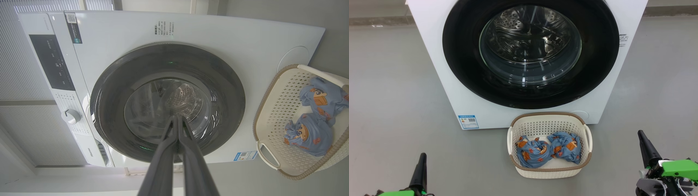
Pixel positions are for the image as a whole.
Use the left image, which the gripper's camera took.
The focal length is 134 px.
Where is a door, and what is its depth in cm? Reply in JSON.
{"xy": [109, 89], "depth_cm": 35.1}
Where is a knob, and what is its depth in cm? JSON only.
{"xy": [71, 116], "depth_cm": 43.2}
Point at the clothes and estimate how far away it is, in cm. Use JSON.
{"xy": [316, 116], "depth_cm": 36.8}
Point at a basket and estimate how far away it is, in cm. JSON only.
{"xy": [272, 108], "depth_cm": 46.8}
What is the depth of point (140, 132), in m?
0.51
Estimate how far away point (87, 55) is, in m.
0.34
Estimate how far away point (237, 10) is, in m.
0.83
